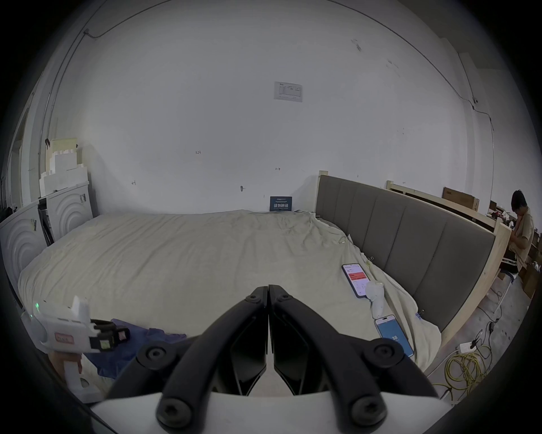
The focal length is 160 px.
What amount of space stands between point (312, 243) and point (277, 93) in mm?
1110

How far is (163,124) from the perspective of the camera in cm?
94.0

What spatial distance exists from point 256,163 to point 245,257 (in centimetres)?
77.3

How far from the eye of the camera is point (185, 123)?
3.192ft

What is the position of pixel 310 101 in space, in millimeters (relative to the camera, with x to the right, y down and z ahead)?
(307, -920, 1033)

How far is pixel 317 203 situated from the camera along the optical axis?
116.9 centimetres

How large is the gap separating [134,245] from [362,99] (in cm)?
198.8

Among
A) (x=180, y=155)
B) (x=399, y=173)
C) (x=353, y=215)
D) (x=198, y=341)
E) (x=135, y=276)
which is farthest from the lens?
(x=399, y=173)

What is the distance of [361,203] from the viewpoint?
652 millimetres

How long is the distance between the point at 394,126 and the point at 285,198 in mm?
1409

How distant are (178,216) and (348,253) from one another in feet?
3.582

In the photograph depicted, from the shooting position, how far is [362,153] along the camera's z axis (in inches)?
48.11

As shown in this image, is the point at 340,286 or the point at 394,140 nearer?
the point at 340,286

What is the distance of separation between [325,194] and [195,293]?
93.7 cm

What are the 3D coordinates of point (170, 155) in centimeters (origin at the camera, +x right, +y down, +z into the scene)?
(-78.6, -47.9, 103.4)

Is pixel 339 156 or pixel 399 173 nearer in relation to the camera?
pixel 339 156

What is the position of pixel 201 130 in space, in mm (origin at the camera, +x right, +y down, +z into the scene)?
(-522, -647, 1012)

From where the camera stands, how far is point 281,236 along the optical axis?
2.627ft

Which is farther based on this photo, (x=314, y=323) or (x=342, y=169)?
(x=342, y=169)

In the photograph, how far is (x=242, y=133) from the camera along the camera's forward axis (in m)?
1.066

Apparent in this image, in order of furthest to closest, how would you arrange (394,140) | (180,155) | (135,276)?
(394,140) → (180,155) → (135,276)

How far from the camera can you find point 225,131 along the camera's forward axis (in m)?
1.043

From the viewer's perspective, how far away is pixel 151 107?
2.827ft
